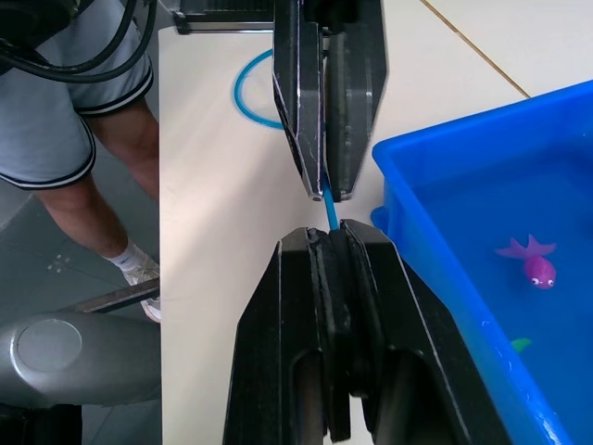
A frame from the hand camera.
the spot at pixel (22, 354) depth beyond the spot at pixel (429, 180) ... 44 millimeters.
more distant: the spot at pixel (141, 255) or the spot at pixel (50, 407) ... The spot at pixel (141, 255).
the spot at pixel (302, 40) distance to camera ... 99 millimeters.
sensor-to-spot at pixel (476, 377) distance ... 57 millimeters.
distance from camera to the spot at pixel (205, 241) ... 319 millimeters.
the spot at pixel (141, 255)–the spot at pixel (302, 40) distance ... 947 millimeters.
